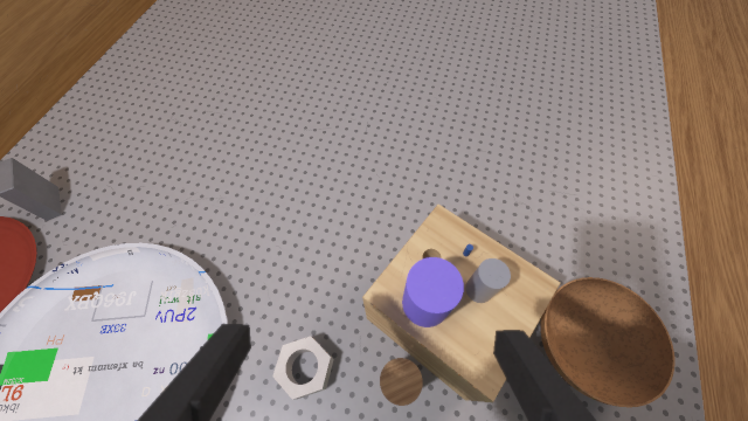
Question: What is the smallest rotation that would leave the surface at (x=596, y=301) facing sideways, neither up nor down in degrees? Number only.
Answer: 40

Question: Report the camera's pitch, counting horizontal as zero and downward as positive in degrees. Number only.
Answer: 62

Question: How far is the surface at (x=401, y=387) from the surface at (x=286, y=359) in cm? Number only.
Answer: 10.5

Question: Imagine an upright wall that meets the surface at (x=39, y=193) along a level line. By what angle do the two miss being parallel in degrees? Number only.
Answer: 0

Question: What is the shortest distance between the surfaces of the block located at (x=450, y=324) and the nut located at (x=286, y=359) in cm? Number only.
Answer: 4.1

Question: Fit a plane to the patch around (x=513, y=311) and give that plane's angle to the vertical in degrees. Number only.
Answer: 90

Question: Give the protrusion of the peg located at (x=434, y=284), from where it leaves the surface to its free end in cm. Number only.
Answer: 4.4

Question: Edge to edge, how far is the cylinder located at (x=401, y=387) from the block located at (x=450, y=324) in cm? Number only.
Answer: 1.2

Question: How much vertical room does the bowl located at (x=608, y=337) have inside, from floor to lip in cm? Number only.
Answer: 3.4

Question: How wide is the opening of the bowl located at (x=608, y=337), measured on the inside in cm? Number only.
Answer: 8.5

